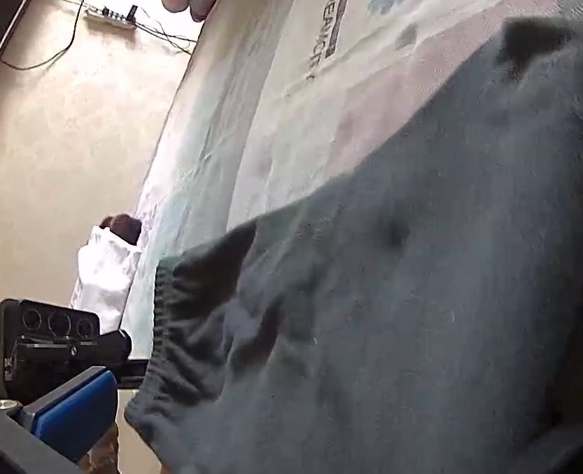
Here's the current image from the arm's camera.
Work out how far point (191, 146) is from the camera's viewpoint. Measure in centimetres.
Around 80.4 centimetres.

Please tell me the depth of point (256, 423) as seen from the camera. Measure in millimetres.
I'd estimate 241 millimetres.

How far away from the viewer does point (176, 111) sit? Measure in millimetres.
Somewhere near 1168 millimetres.

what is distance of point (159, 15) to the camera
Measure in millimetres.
It's roughly 1933 millimetres from the lens.

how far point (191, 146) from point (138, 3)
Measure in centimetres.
The distance is about 144.1 centimetres.

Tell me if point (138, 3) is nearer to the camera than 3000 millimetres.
Yes.

